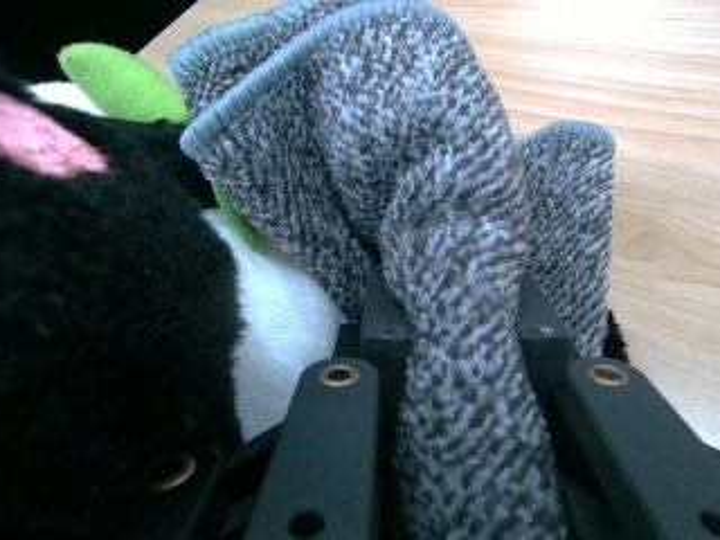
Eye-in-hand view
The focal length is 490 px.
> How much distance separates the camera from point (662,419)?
2.3 inches.
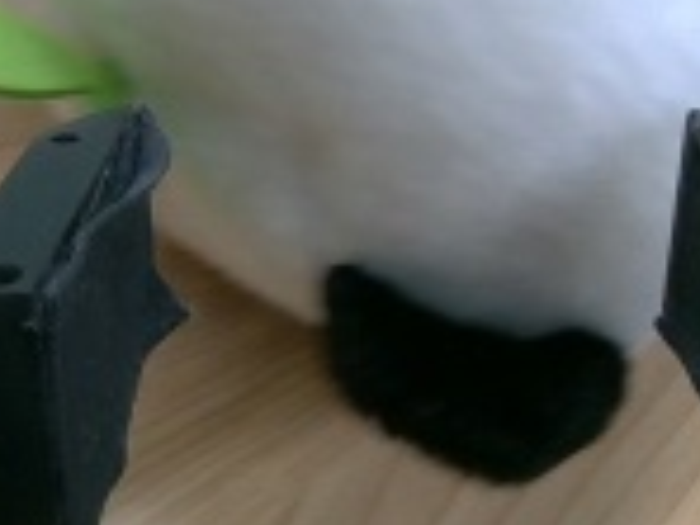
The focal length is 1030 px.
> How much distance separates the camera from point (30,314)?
2.8 inches.
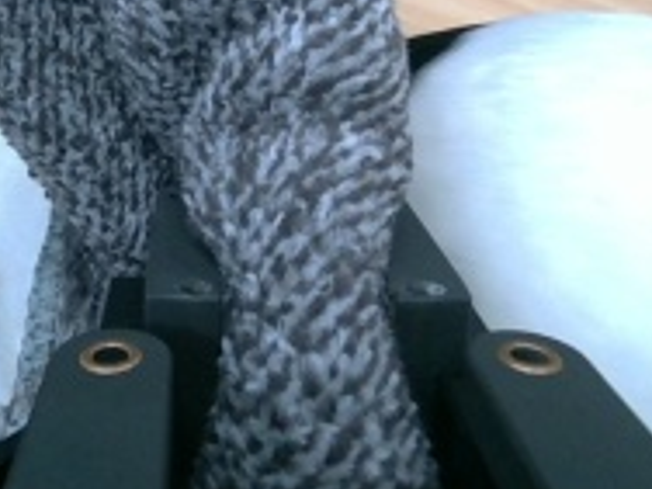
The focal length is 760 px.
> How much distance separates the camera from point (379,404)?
2.9 inches.
